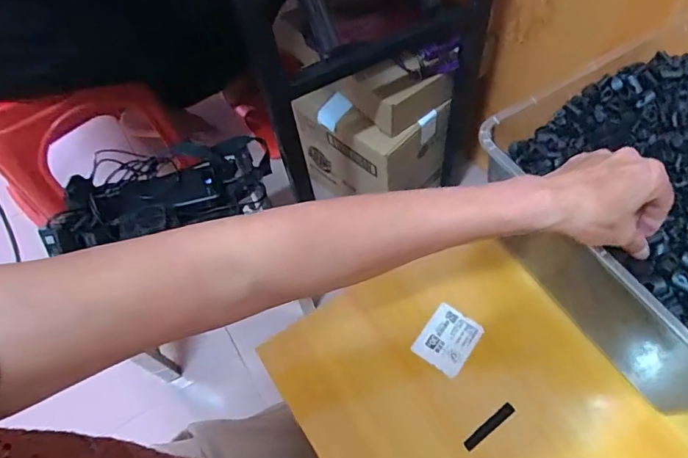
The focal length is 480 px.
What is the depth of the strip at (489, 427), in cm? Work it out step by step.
Edges: (464, 448), (512, 405)
Physical size ~ 5.6 cm
Apparent size = sqrt((512 - 464)**2 + (448 - 405)**2) = 64 px
Depth = focal length * physical size / apparent size = 480 * 5.6 / 64 = 42.0 cm
